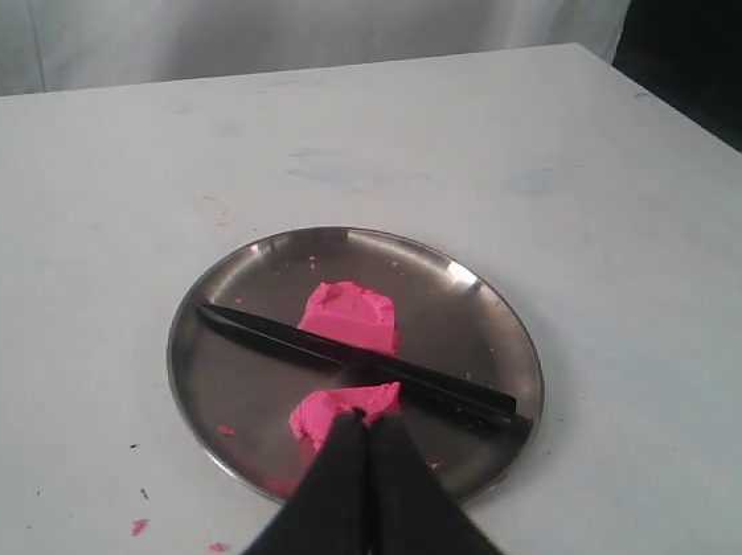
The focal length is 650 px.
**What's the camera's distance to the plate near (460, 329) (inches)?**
About 19.8 in.

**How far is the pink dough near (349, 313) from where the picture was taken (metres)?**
About 0.455 m.

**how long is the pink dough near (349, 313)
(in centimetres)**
About 6.3 cm.

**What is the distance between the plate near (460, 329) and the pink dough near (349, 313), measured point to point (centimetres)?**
About 9.8 cm.

